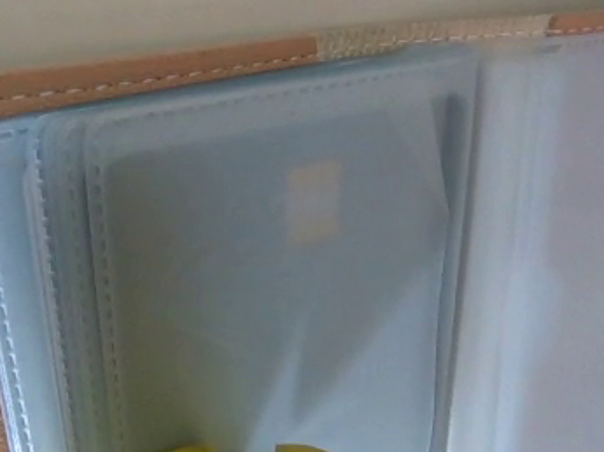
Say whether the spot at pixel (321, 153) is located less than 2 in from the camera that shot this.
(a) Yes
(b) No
(b) No
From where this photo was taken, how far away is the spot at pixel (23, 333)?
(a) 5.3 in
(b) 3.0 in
(b) 3.0 in
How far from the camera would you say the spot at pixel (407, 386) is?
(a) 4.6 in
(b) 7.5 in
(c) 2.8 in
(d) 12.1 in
(a) 4.6 in
